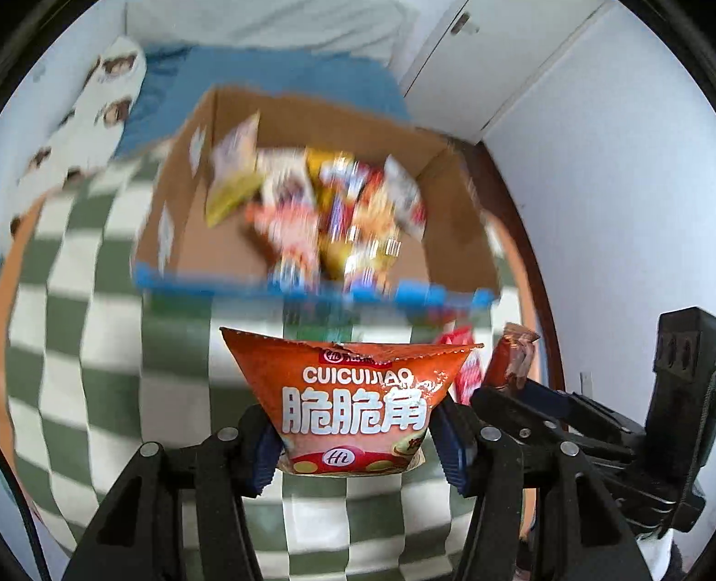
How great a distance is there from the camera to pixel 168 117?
70.2 cm

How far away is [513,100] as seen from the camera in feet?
5.133

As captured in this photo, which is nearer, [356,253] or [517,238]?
[356,253]

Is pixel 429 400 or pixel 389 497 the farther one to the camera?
pixel 389 497

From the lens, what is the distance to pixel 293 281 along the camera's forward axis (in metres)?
0.279

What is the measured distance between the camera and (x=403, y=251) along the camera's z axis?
39.6 cm

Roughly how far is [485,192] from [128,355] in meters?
2.178

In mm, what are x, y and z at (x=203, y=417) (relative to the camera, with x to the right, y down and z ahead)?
(-164, 133, 241)

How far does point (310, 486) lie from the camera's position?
0.268 m

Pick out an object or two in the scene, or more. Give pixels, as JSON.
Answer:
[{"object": "checked cloth", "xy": [81, 361]}]

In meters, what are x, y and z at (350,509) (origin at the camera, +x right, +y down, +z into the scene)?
(-0.008, 0.274, 0.272)

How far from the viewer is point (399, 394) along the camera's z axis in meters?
0.085

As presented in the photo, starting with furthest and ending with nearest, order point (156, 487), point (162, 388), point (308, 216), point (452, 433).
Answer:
point (308, 216) > point (162, 388) > point (452, 433) > point (156, 487)

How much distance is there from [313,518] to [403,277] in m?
0.336

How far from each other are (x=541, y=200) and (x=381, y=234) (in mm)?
1901

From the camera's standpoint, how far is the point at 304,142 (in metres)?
0.344

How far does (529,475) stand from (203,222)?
1.168 ft

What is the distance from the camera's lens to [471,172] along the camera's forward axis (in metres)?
1.885
